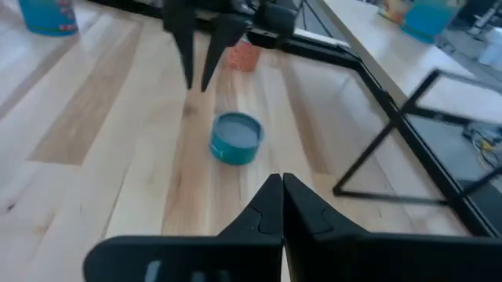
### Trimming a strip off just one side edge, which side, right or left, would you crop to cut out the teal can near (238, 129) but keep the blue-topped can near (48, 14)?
Right

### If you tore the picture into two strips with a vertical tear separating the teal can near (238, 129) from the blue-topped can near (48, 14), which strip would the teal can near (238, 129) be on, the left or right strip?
Right

